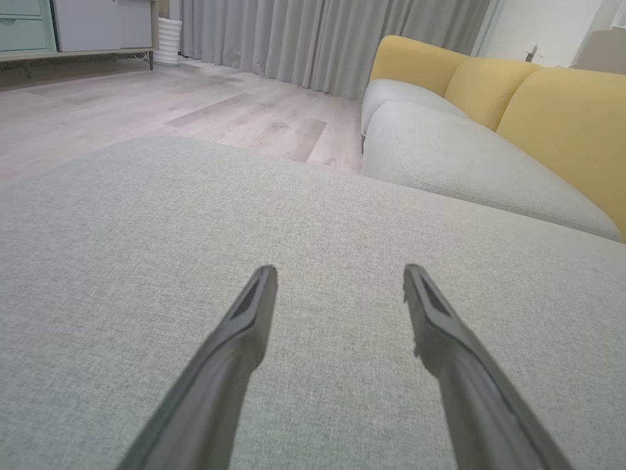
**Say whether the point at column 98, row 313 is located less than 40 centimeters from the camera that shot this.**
Yep.

